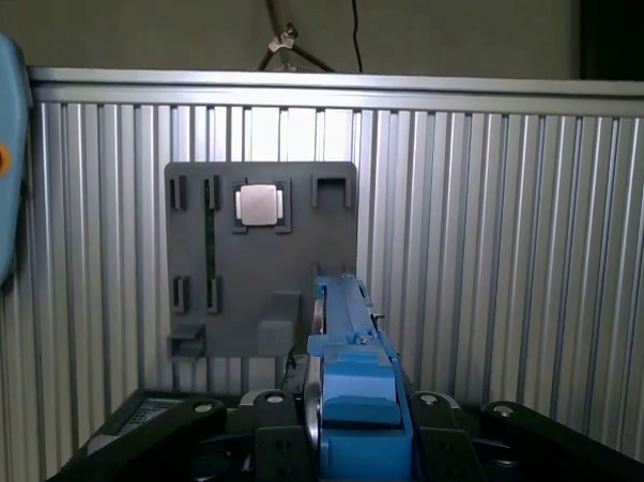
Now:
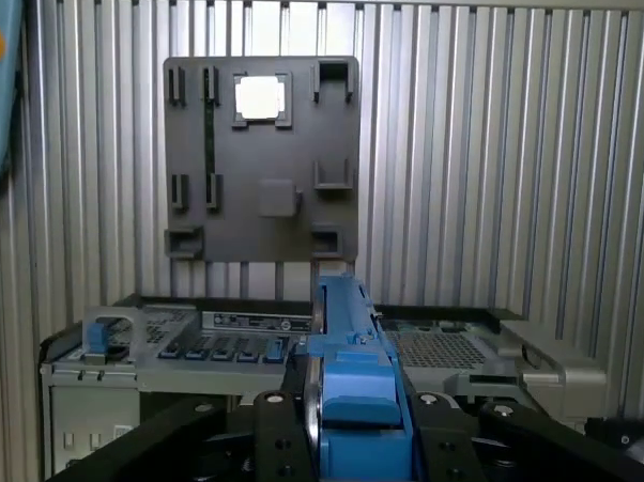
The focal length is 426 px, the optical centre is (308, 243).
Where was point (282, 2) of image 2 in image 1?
[281, 107]
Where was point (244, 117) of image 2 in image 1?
[244, 223]
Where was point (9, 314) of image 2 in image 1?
[14, 406]
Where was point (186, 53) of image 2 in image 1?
[187, 157]
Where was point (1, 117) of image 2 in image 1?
[7, 226]
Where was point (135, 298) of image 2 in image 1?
[138, 394]
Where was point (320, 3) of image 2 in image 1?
[318, 108]
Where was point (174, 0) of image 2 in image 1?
[175, 106]
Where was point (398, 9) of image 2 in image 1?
[395, 113]
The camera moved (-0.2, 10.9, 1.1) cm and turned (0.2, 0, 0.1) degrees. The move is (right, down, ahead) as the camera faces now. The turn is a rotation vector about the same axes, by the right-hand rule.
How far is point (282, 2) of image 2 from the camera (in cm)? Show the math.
Match in image 1: (281, 107)
Lens distortion: small
Corrected for the turn = (281, 107) rotated by (-0.2, 0, -0.1) degrees = (281, 109)
Disparity in y = 109 - 2 = 107 px
Pixels from centre = 109 - 243 = -134 px
Depth = (focal length * move down - pixels from centre * move ahead) / disparity = (426 * 10.9 - (-134) * 1.1) / 107 = (4643.4 - (-147.4)) / 107 = 4790.8 / 107 = 44.8 cm
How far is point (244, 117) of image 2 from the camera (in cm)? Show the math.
Match in image 1: (244, 223)
Lens distortion: small
Corrected for the turn = (244, 223) rotated by (-0.2, 0, -0.1) degrees = (244, 225)
Disparity in y = 225 - 117 = 108 px
Pixels from centre = 225 - 243 = -18 px
Depth = (focal length * move down - pixels from centre * move ahead) / disparity = (426 * 10.9 - (-18) * 1.1) / 108 = (4643.4 - (-19.8)) / 108 = 4663.2 / 108 = 43.2 cm
